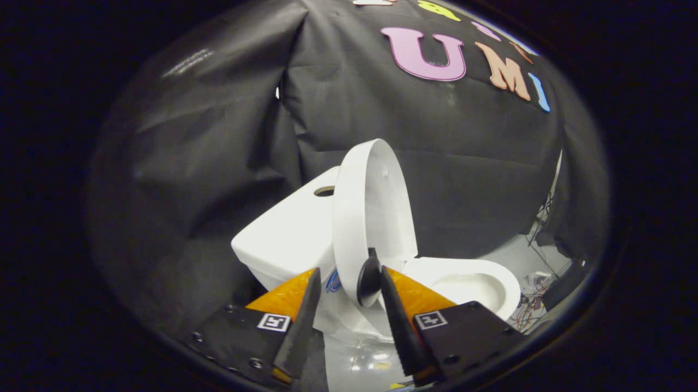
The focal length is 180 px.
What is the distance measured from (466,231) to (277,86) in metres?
1.023

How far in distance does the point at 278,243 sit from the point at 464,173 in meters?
0.691

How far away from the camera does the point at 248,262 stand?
16.4 centimetres

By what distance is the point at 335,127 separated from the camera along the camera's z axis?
538mm

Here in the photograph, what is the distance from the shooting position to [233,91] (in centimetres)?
24.0

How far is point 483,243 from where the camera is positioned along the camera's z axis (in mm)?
808

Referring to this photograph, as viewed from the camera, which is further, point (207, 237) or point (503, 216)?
point (503, 216)

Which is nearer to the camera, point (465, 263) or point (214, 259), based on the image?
point (214, 259)

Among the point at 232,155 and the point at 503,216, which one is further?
the point at 503,216

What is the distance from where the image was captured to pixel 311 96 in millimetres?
473

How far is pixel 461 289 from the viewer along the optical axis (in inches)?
17.68

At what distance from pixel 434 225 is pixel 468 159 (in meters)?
0.364

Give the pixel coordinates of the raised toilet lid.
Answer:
(368, 218)

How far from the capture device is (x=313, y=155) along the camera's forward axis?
0.569 metres

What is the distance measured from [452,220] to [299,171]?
67.5 centimetres

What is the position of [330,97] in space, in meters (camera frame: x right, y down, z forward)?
(-0.073, -0.397, 0.482)

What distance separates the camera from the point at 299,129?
1.713ft

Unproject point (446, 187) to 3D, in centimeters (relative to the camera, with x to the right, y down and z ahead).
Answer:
(36.7, -7.4, 63.5)
